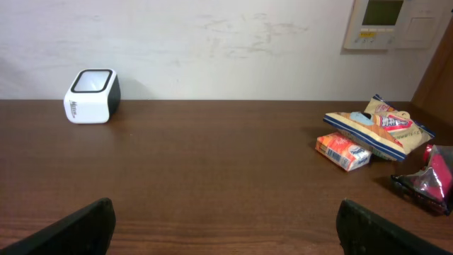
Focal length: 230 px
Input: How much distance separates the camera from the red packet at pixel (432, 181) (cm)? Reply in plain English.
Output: The red packet at pixel (432, 181) appears at a camera distance of 32.8 cm.
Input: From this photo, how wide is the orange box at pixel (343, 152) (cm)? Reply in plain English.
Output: To fit around the orange box at pixel (343, 152), the fingers should spread 4.8 cm.
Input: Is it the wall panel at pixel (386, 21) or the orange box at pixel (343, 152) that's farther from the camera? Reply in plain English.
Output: Comparing the orange box at pixel (343, 152) and the wall panel at pixel (386, 21), the more distant object is the wall panel.
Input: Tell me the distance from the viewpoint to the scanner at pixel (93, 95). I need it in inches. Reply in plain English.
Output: The range from the camera to the scanner at pixel (93, 95) is 18.8 in.
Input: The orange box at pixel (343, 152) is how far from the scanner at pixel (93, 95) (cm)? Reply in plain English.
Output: Measured in 3D, the distance from the scanner at pixel (93, 95) to the orange box at pixel (343, 152) is 49.6 cm.
